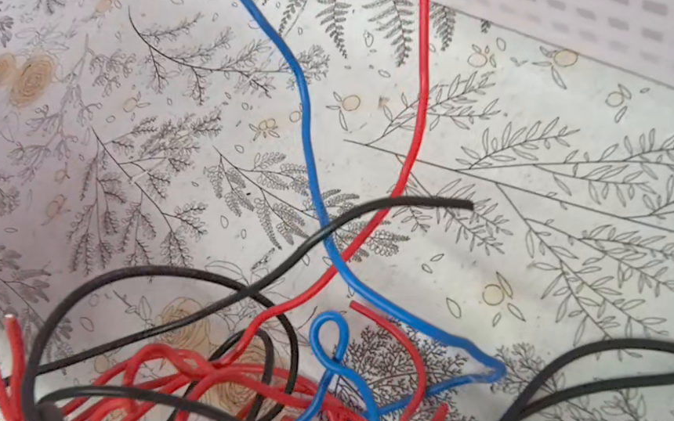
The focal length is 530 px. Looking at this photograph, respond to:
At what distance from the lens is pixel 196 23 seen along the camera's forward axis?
0.312m

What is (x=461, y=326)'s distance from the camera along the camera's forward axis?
185 mm

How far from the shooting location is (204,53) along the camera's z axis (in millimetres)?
298

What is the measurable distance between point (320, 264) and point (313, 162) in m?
0.047

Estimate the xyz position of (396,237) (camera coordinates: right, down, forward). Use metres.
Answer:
(0.023, 0.011, 0.209)

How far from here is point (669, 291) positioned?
0.170 metres

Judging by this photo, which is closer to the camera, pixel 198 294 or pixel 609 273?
pixel 609 273

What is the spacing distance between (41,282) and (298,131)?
152 millimetres

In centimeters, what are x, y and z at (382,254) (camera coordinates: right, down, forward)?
(1.7, 1.7, 20.8)

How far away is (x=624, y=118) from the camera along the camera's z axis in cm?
20.3

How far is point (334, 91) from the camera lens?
25.5 cm

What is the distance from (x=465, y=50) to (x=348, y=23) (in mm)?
63

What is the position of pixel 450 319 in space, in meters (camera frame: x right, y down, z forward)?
(0.040, 0.037, 0.188)

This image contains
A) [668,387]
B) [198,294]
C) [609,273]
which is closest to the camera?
[668,387]

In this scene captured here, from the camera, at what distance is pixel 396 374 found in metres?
0.184

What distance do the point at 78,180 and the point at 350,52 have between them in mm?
160

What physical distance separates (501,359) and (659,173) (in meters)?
0.080

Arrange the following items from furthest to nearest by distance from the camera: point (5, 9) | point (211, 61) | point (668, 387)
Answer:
1. point (5, 9)
2. point (211, 61)
3. point (668, 387)

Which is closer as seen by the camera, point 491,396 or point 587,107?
point 491,396

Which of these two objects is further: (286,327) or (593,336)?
(286,327)

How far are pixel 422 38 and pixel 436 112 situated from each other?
0.095 feet

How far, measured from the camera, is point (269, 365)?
0.195 meters

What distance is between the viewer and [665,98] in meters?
0.201
